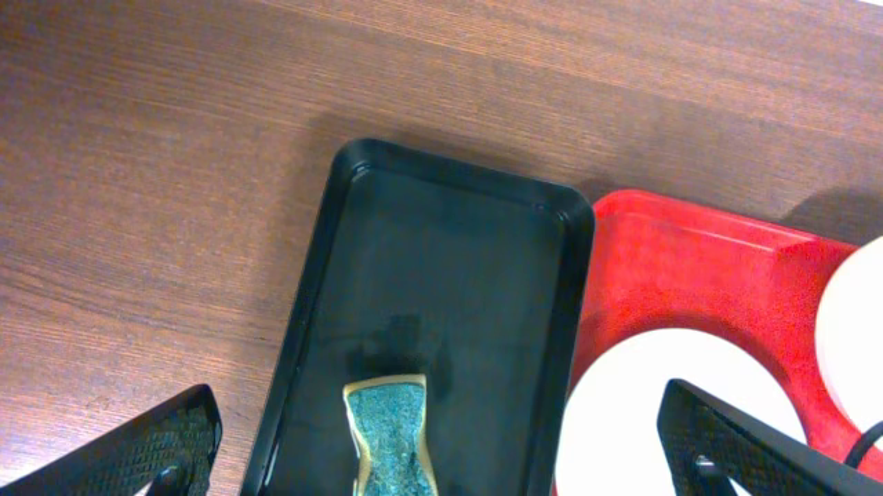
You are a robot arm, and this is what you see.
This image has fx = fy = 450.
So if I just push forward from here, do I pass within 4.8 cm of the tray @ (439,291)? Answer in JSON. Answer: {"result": false}
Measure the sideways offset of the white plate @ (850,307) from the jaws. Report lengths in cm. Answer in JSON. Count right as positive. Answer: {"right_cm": 32.4}
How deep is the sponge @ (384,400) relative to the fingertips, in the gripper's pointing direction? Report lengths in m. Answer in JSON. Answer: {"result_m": 0.147}
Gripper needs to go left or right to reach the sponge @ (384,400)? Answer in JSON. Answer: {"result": "left"}
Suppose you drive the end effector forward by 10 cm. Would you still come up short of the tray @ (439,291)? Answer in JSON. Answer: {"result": true}
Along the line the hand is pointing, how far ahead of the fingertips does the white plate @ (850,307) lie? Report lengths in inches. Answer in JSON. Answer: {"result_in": 8.9}
